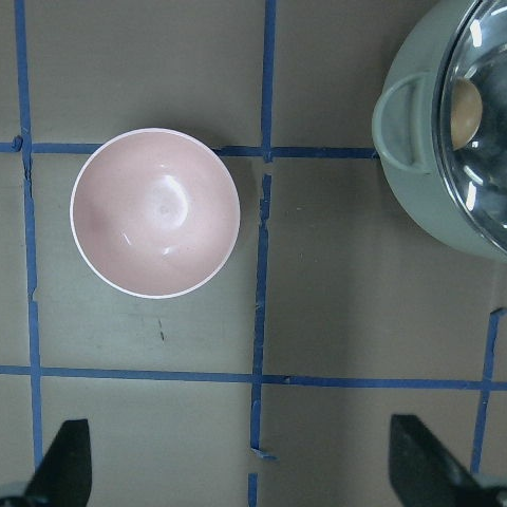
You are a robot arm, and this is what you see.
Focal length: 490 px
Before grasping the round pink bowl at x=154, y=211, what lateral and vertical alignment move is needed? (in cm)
Left: 5.8 centimetres; up: 6.3 centimetres.
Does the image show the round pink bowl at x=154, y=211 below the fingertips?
No.
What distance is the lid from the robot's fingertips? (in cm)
39.6 centimetres.
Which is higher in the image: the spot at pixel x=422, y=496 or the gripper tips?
The gripper tips.
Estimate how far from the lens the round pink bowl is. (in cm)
48.8 centimetres.
